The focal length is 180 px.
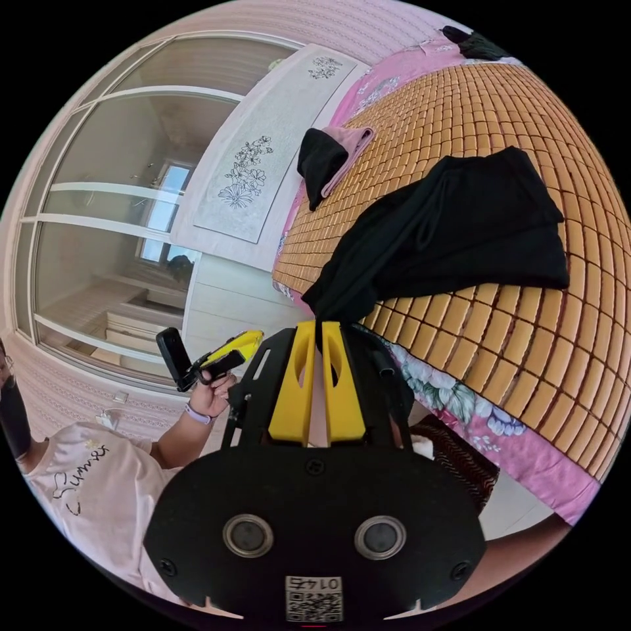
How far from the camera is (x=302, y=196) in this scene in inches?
26.65

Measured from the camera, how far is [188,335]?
94.3 cm

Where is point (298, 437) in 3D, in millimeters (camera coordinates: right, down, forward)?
(-7, 41, 57)

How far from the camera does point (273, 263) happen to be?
0.814 meters

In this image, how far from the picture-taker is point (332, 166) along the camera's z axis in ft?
1.319

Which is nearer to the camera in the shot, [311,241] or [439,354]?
[439,354]

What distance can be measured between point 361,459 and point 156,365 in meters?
1.307

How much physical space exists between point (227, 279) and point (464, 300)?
1013mm

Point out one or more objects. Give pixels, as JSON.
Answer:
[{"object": "floral pink sheet", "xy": [486, 420]}]

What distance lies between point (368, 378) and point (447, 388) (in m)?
0.143

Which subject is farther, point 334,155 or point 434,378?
point 334,155

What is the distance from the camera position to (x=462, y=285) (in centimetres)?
15.0

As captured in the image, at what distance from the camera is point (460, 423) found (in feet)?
0.469

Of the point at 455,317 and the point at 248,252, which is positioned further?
the point at 248,252

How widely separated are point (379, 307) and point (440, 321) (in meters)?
0.090

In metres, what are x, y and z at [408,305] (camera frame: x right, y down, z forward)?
(0.110, -0.018, 0.204)

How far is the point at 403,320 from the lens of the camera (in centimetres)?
20.7

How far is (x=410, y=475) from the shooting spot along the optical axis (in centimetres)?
3.8
